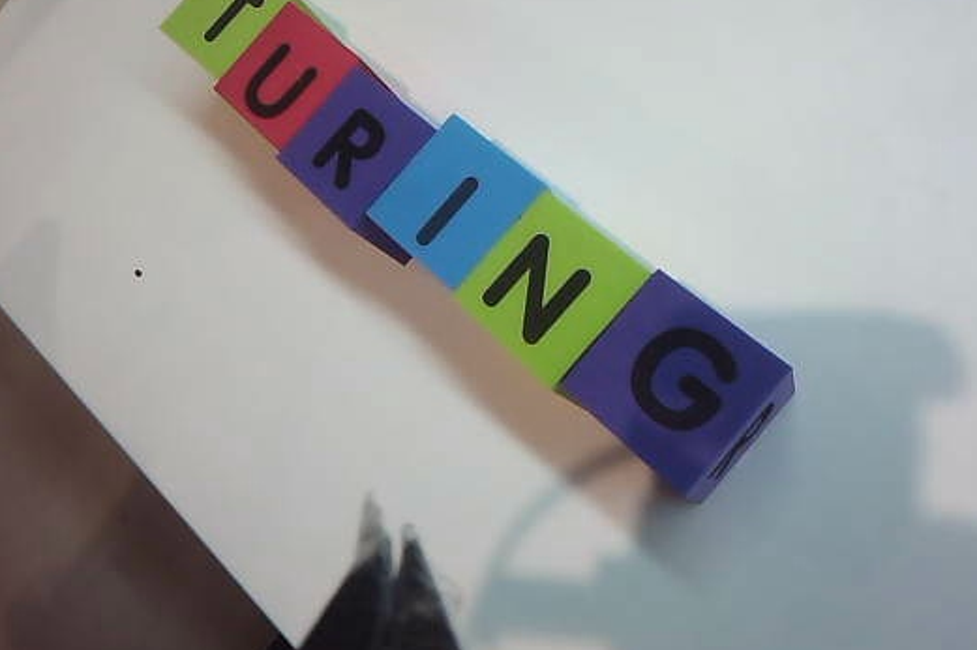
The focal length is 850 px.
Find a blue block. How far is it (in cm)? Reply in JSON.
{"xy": [464, 190], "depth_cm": 30.9}
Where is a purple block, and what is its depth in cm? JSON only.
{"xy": [676, 377], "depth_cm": 26.2}
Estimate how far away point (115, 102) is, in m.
0.458
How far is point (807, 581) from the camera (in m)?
0.277
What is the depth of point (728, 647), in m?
0.279
